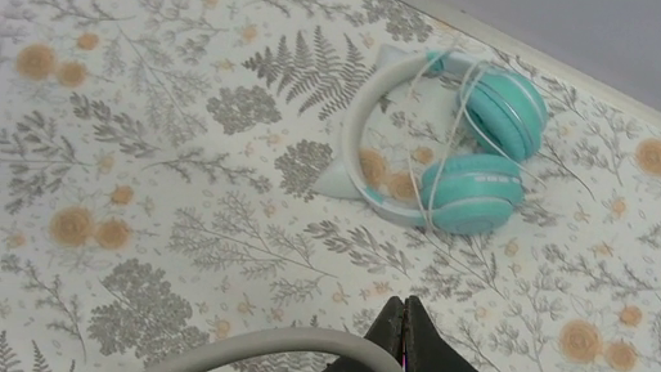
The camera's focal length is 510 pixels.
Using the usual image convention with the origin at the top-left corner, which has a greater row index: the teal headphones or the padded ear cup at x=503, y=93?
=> the teal headphones
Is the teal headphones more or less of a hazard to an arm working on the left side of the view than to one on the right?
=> less
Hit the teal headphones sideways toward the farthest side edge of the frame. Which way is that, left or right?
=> left
